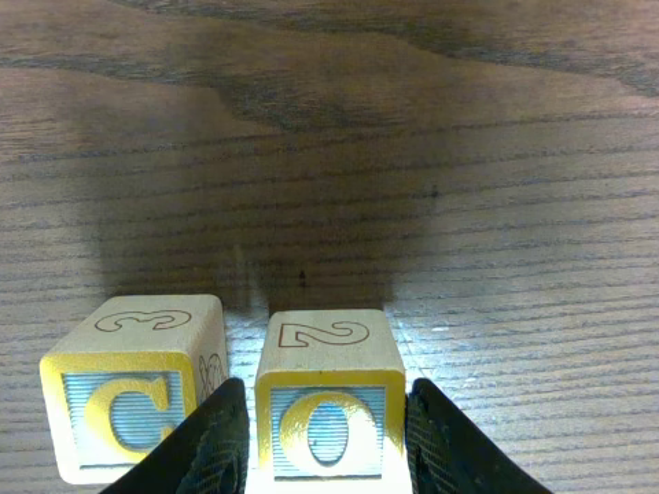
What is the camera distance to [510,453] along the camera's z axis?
5.06 inches

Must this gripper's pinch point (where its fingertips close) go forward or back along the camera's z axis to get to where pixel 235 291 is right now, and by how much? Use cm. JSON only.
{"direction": "forward", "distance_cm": 1.8}

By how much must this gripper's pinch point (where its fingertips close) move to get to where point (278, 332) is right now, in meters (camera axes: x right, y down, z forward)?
(-0.009, -0.014, 0.007)

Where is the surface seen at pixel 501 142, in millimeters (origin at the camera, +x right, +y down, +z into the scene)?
(41, -25, 106)

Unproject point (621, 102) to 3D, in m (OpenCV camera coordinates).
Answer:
(0.069, -0.034, 0.105)

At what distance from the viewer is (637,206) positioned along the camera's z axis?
0.112 m

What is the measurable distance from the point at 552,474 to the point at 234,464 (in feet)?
0.327

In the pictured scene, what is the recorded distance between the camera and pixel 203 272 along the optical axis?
11.1 centimetres

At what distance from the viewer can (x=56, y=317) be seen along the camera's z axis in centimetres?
11.3

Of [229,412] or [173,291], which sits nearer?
[229,412]

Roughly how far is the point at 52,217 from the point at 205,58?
0.174 feet

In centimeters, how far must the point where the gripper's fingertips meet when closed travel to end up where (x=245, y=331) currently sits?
3.1

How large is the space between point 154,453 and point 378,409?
0.043 m

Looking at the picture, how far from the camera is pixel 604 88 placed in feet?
0.342

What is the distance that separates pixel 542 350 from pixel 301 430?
0.071 meters

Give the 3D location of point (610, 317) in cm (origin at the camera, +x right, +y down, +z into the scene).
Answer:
(7.5, 1.9, 11.9)

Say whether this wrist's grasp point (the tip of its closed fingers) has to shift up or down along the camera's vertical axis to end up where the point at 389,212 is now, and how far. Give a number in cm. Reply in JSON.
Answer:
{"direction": "up", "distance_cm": 4.2}

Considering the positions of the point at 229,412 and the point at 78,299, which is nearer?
the point at 229,412

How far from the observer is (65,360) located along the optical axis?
0.084 metres

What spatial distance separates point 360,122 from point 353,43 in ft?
0.057

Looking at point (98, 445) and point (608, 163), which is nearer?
point (98, 445)

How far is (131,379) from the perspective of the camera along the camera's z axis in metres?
0.085

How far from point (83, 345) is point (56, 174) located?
0.143 ft

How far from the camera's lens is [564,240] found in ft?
0.371

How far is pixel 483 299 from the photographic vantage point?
0.381ft
